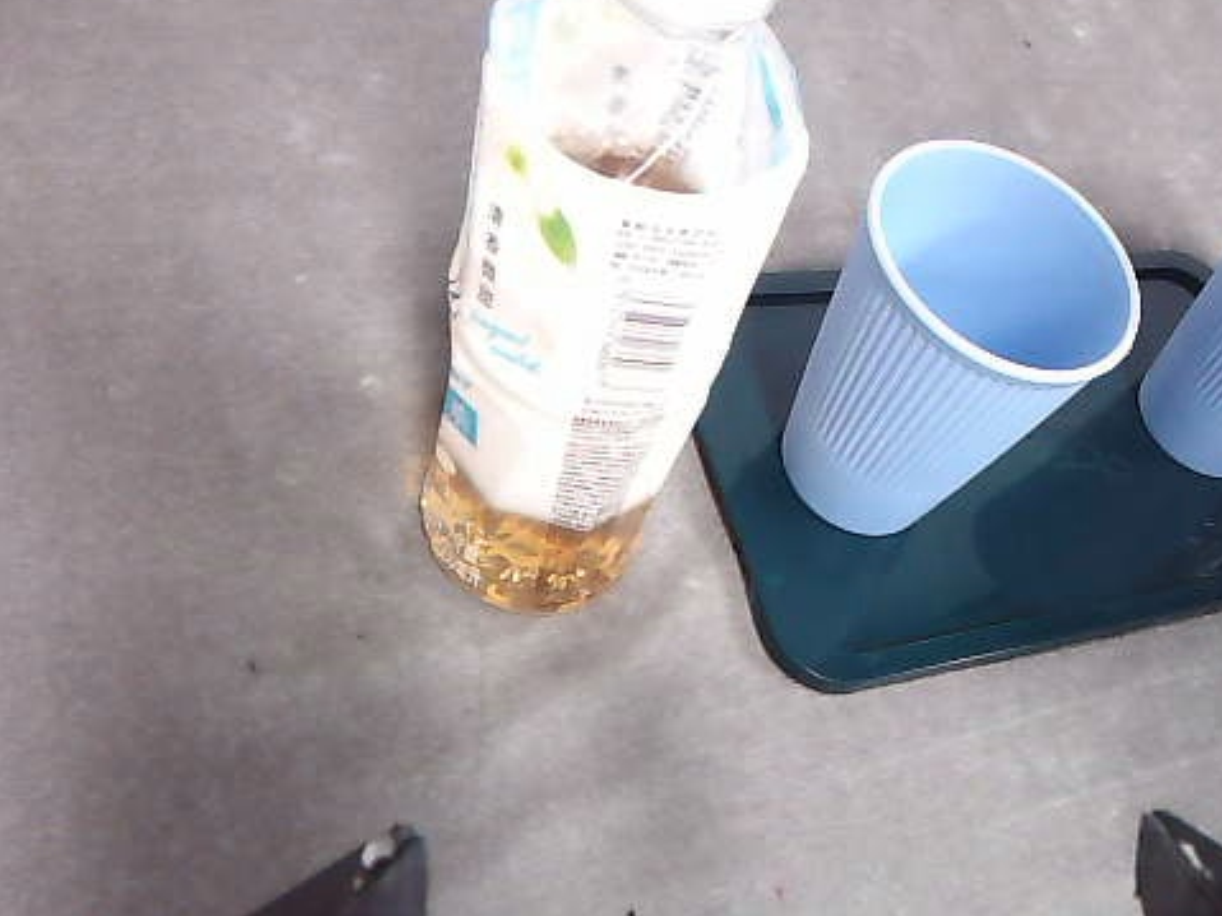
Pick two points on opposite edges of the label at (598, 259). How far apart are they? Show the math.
Actual span ≈ 5.9 cm
Edges: (463, 235), (752, 287)
Apparent span = sqrt((752 - 463)^2 + (287 - 235)^2) = 294 px
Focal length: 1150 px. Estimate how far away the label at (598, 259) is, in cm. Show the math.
Distance = focal length * actual span / apparent span = 1150 * 5.9 / 294 = 23.1 cm
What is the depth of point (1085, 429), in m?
0.44
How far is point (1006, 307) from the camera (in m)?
0.36
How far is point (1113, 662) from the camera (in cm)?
39.9
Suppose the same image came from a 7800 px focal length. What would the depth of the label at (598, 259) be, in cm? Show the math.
Distance = focal length * actual span / apparent span = 7800 * 5.9 / 294 = 156.5 cm
